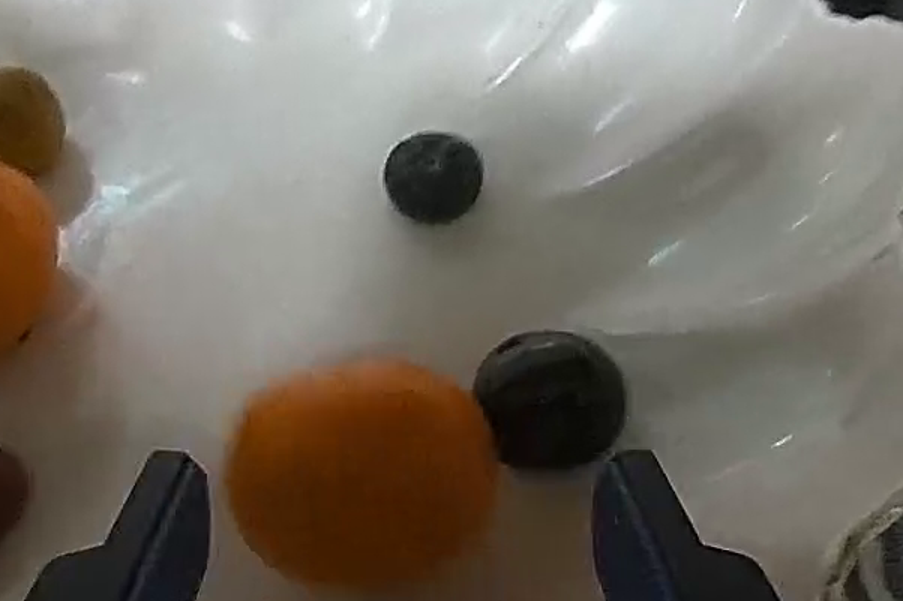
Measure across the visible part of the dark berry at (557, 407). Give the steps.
Actual size ≈ 2.6 cm
Edge pixels: (529, 332), (579, 467)
Size in the image = √((579 − 529)² + (467 − 332)²) = 144 px
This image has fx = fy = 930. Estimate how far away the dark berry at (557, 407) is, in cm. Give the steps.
Distance from the camera = focal length × actual size ÷ size in the image = 930 × 2.6 ÷ 144 = 16.8 cm
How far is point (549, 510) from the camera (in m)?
0.164
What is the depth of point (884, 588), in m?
0.158
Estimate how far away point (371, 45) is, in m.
0.241
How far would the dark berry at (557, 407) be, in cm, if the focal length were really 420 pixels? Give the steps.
Distance from the camera = focal length × actual size ÷ size in the image = 420 × 2.6 ÷ 144 = 7.6 cm
